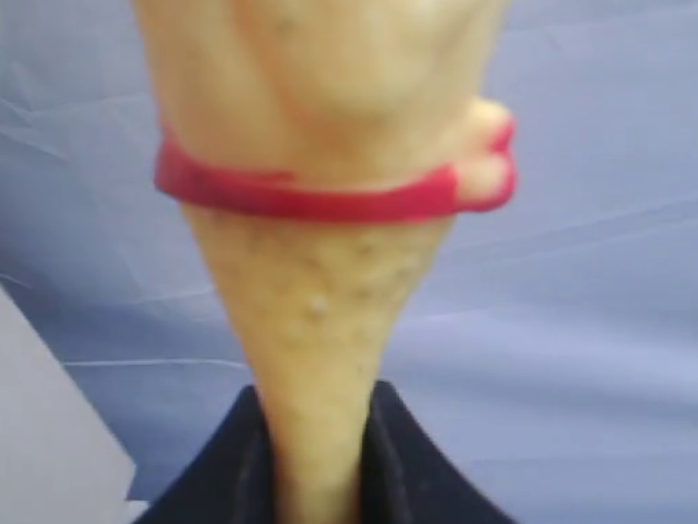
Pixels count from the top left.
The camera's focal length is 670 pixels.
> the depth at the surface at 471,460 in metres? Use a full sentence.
Relative to the camera, the surface at 471,460 sits at a depth of 0.782 metres.
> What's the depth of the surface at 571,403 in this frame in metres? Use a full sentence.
The range from the camera to the surface at 571,403 is 0.699 metres.
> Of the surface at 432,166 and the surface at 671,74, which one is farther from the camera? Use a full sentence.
Comparing how far the surface at 671,74 and the surface at 432,166 are from the camera, the farther is the surface at 671,74.
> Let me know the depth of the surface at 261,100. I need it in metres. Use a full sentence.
Along the camera's viewing axis, the surface at 261,100 is 0.064 metres out.
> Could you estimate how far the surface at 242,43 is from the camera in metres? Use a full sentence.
The surface at 242,43 appears at a camera distance of 0.061 metres.
